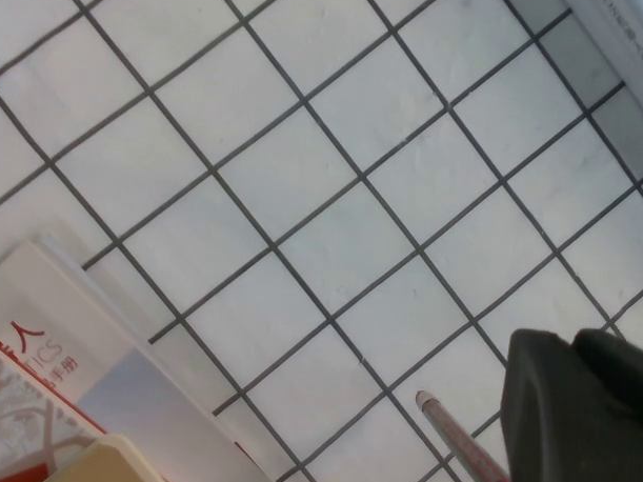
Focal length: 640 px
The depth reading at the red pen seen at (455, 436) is 27.2 cm.
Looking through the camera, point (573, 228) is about 28.0 cm away.
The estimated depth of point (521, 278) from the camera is 27.7 cm.
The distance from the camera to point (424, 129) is 27.1 cm.
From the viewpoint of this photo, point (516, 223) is 27.7 cm away.
